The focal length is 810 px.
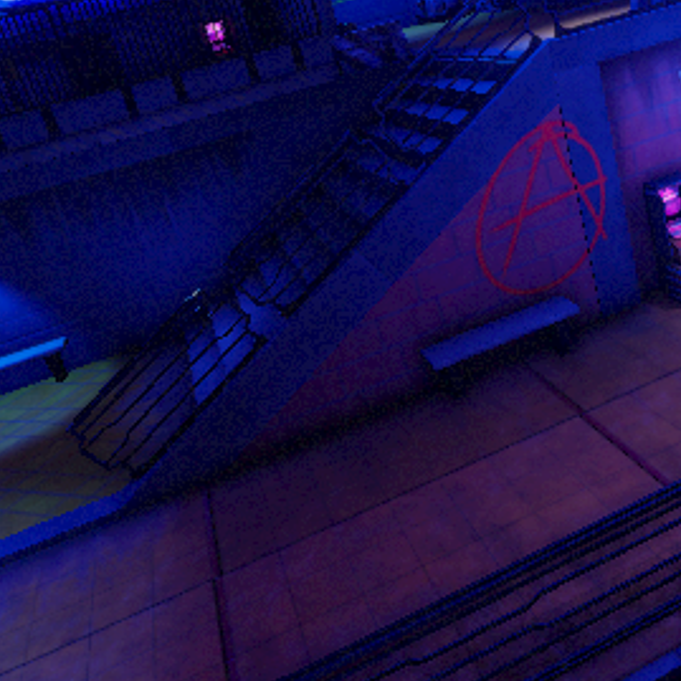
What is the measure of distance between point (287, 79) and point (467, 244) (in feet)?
22.9

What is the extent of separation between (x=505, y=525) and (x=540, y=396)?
2.72 meters

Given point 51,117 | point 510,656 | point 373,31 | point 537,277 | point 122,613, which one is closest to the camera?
point 510,656

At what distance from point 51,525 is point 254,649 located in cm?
460

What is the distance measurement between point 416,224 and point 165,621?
19.5ft

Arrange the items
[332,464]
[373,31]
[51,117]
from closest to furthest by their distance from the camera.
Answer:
[332,464] → [51,117] → [373,31]

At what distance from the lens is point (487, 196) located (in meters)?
12.0

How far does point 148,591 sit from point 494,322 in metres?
5.91

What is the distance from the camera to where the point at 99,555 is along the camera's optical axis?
11.6 meters

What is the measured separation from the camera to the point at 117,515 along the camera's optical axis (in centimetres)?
1231

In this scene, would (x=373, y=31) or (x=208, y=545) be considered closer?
(x=208, y=545)

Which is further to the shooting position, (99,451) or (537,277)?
(99,451)

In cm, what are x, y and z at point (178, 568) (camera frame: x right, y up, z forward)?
(-186, -266, 1081)

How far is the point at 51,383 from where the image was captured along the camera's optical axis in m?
17.7

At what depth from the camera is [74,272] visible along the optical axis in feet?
57.1

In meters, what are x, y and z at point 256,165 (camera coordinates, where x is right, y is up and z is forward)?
(-1.71, 3.83, 17.44)

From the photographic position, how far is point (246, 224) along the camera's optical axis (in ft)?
58.5

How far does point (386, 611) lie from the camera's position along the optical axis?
8.92 m

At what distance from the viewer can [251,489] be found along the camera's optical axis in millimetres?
11875

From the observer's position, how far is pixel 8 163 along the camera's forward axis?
646 inches

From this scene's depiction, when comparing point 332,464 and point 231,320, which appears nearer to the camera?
point 332,464

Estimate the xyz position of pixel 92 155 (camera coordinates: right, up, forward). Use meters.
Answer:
(-4.81, 3.78, 16.63)

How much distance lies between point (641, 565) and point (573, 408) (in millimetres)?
3156
